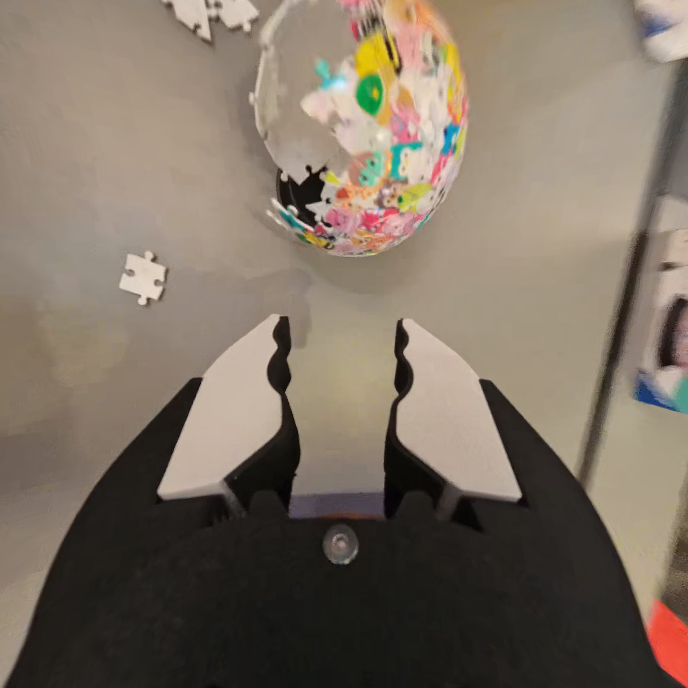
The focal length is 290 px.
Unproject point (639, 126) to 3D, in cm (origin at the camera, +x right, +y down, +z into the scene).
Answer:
(30.0, -22.1, 29.3)

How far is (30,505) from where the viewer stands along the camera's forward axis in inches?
8.86

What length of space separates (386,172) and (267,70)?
0.232 feet

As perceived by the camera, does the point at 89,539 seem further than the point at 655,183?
No

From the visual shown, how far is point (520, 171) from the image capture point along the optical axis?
0.897 feet

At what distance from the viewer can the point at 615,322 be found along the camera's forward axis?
317mm

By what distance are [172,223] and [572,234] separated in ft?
1.217

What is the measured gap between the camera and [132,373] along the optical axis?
22.8 cm

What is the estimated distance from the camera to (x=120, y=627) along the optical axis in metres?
0.040

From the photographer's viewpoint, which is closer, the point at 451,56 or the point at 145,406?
the point at 451,56

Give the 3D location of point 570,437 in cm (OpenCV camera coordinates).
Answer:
(25.3, 10.5, 32.3)

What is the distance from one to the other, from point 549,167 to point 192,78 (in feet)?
1.041

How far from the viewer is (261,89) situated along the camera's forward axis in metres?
0.139

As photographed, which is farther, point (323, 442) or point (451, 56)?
point (323, 442)

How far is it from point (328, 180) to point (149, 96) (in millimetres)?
183

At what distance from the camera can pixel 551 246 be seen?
0.290 meters

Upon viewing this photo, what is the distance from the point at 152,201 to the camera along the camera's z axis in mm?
216

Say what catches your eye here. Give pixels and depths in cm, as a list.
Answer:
- black stand (297,190): 14.4 cm
- puzzle ball (391,149): 12.4 cm
